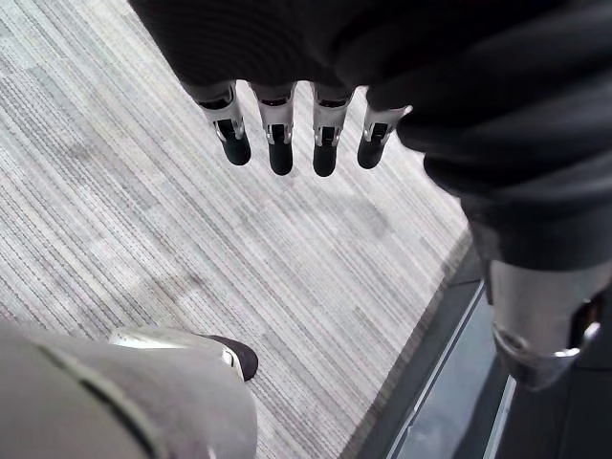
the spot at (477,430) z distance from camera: 20.4 in.
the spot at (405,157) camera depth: 35.3 in.
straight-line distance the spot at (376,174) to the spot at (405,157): 6.0 in.
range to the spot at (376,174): 32.1 in.
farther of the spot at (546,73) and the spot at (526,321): The spot at (526,321).
